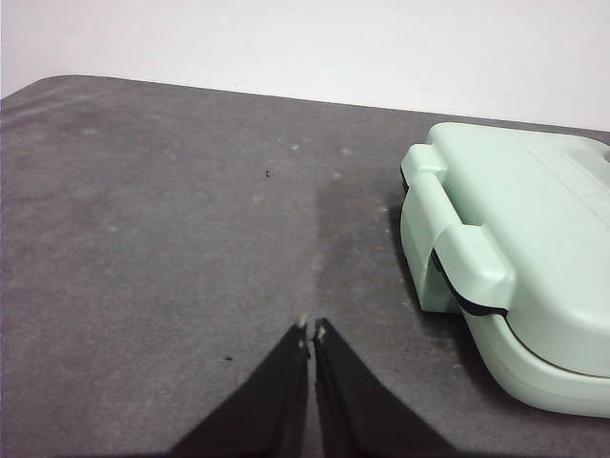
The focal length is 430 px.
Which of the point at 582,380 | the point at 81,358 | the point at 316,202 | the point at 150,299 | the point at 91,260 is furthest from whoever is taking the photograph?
the point at 316,202

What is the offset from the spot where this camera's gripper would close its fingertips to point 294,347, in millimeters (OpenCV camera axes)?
(-5, -2, -23)

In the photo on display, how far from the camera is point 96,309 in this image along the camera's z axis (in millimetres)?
273

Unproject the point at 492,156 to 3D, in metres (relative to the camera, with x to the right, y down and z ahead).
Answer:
(0.137, -0.055, 0.330)

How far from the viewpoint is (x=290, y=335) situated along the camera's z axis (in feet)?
0.35

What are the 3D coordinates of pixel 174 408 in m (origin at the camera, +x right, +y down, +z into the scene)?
(-0.071, 0.092, 0.224)

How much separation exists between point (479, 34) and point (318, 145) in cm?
32.4

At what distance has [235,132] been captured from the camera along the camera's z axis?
1.786ft

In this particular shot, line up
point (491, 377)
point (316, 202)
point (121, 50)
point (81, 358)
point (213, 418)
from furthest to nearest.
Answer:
point (121, 50) > point (316, 202) > point (491, 377) > point (81, 358) > point (213, 418)

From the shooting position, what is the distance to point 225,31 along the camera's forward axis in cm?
62.9

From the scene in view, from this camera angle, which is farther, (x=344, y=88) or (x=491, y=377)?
(x=344, y=88)

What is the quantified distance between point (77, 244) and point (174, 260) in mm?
73

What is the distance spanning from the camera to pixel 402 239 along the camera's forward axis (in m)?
0.35

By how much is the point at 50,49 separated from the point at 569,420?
0.75 meters

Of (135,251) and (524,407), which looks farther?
(135,251)

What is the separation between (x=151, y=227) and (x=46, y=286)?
0.09m

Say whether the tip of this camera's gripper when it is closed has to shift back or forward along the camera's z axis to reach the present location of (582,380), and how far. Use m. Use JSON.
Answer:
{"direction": "forward", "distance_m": 0.078}

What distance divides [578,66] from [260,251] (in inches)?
24.76

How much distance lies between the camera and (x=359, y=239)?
37.4cm

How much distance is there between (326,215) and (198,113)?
0.29 m

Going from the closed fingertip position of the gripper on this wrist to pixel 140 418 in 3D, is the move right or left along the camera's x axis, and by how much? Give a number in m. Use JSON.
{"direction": "left", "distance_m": 0.086}

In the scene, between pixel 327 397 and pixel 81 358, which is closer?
pixel 327 397

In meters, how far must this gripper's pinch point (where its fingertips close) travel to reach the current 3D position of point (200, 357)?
0.15

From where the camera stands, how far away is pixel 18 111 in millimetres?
522

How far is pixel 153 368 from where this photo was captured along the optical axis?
24.2 cm

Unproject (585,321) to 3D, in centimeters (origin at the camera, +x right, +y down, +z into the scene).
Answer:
(11.8, 3.9, 18.8)

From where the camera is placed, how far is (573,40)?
2.156 feet
